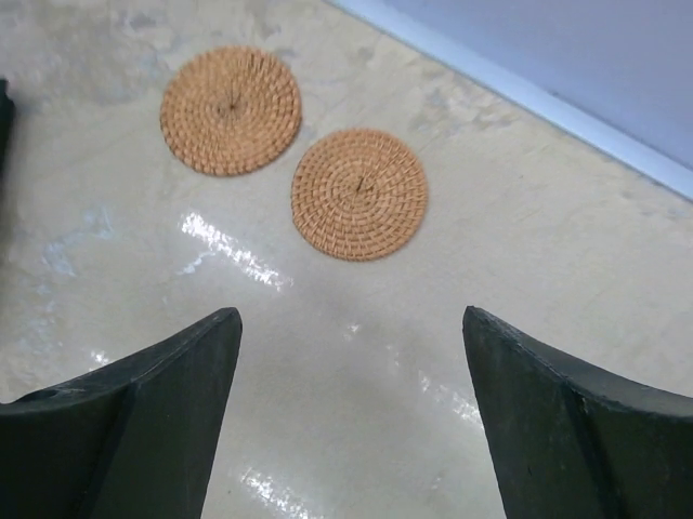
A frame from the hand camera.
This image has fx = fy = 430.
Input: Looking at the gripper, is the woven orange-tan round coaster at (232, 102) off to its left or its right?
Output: left
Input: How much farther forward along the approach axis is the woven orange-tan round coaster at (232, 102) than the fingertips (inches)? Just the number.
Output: 8.6
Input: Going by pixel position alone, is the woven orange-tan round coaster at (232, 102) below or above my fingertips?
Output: above
